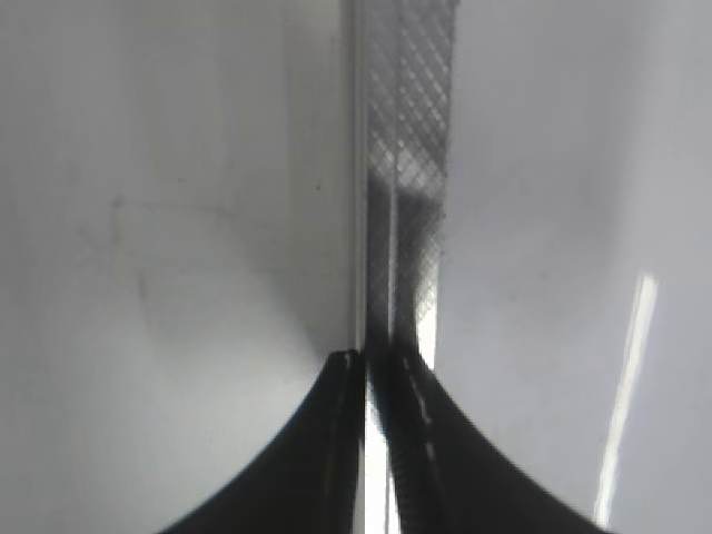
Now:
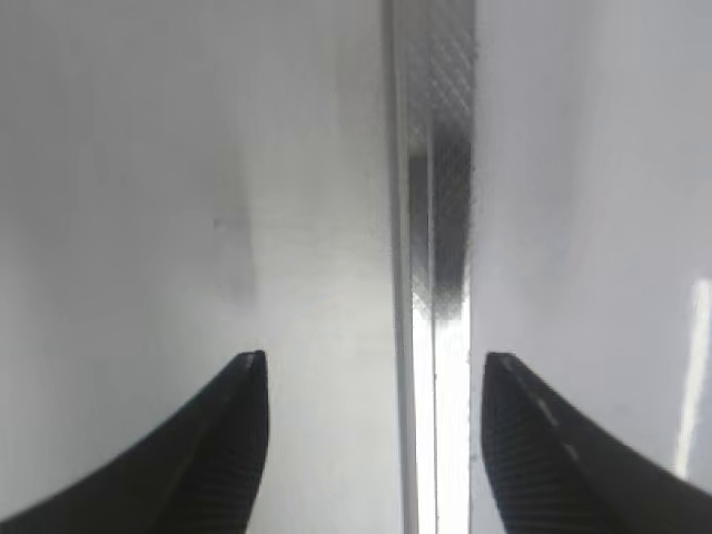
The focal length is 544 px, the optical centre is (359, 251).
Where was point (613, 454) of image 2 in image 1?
on the gripper
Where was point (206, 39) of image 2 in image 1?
out of view
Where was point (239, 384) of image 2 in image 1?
on the gripper
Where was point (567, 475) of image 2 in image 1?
on the gripper
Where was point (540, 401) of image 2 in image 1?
on the gripper
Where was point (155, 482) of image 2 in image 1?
on the gripper
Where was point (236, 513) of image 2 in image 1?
on the gripper
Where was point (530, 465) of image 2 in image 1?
on the gripper
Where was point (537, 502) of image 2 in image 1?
on the gripper
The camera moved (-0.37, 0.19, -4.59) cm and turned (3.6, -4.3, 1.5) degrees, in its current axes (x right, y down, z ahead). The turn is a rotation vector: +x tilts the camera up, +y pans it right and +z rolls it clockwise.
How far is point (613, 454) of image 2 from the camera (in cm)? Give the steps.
In image 1: it moves with the camera, so can't triangulate
Depth by eye ≈ 7.8 cm
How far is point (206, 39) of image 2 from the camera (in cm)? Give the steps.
In image 1: out of view, so can't triangulate
Depth by eye ≈ 12.6 cm
